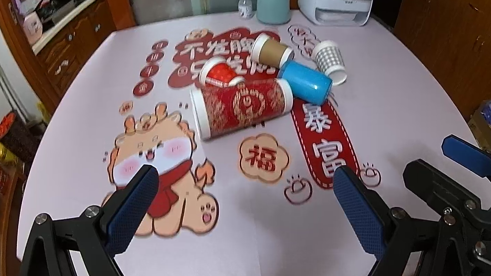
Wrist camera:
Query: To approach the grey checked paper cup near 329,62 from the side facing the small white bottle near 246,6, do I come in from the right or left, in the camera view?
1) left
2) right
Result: 1
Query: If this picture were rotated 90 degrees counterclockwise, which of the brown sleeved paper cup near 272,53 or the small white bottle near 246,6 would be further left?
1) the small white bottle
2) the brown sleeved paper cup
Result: 1
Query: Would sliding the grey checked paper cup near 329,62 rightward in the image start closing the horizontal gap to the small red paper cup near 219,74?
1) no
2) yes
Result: 1
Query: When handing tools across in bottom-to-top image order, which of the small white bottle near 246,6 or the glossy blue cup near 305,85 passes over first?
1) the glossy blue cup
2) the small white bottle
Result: 1
